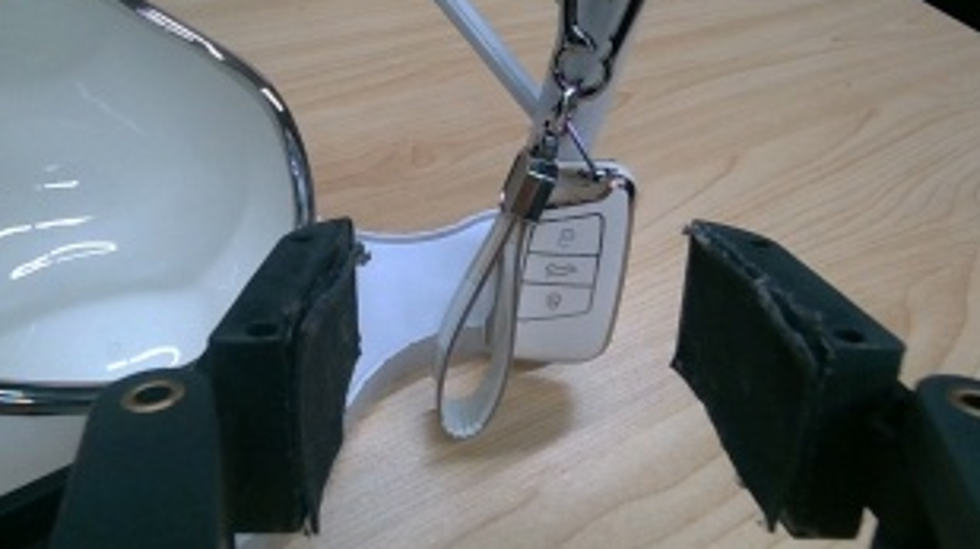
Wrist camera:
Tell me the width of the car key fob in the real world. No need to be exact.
31 mm

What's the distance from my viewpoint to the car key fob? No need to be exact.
201 mm

